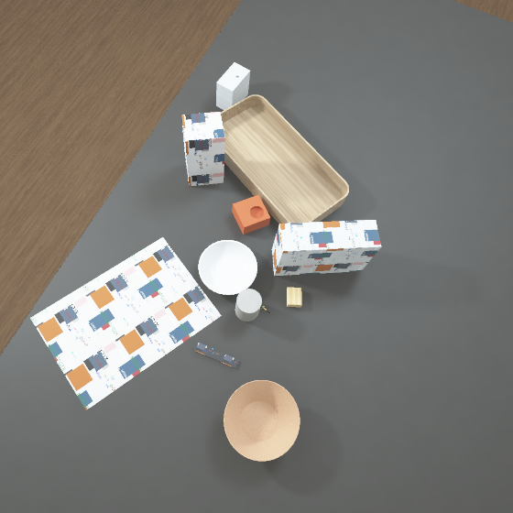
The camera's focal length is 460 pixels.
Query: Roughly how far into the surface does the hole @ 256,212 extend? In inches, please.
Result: 0.4 inches.
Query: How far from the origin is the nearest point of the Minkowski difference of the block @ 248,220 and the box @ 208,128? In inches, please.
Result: 2.9 inches.
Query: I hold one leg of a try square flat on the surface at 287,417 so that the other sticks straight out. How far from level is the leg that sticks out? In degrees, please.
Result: 33 deg.
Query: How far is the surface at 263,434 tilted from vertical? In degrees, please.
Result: 89 deg.
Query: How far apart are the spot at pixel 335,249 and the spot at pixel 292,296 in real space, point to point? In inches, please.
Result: 5.5 inches.
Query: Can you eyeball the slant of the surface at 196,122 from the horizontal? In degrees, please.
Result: 0 deg.
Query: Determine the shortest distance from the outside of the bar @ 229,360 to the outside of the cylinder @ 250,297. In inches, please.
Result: 2.9 inches.
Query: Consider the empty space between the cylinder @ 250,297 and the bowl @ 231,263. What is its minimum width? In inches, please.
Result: 0.3 inches.
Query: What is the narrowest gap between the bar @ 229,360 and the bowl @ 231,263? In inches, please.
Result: 4.0 inches.
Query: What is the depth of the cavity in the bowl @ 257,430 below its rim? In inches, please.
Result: 1.9 inches.
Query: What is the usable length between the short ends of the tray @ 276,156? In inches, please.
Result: 12.9 inches.
